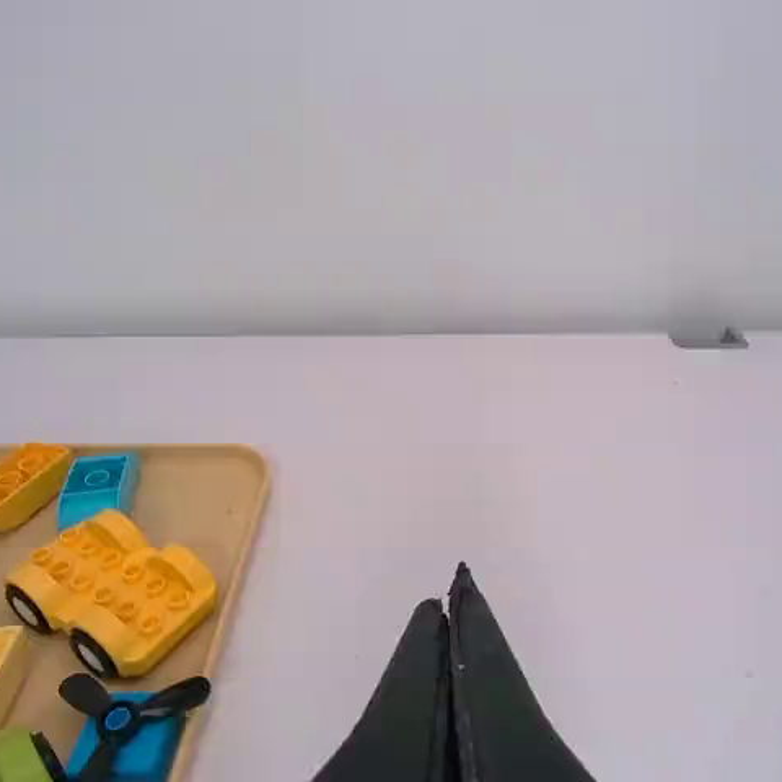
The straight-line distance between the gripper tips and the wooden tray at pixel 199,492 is 33.1 cm.
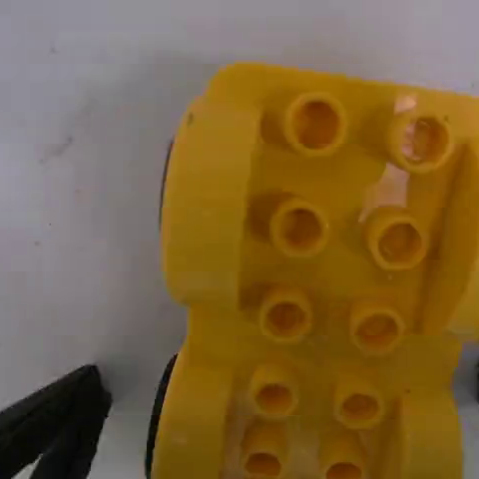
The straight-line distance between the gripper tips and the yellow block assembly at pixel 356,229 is 5.0 cm.
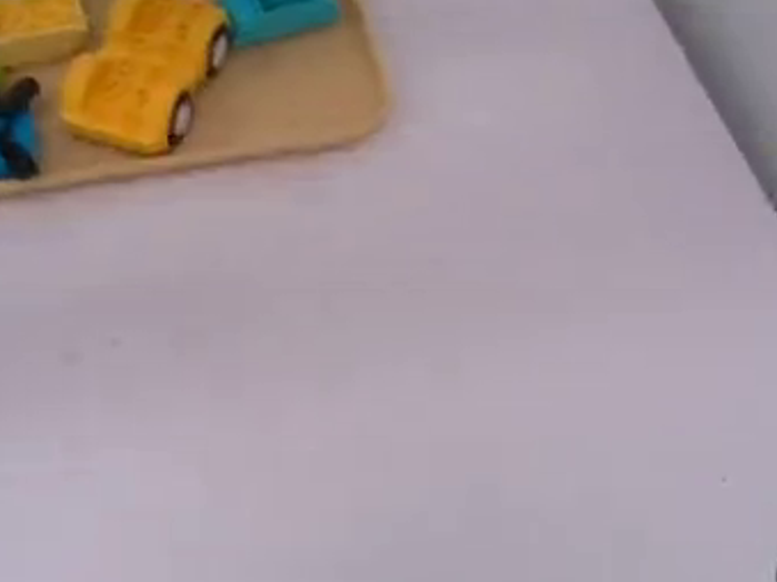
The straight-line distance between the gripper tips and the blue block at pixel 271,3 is 42.1 cm.
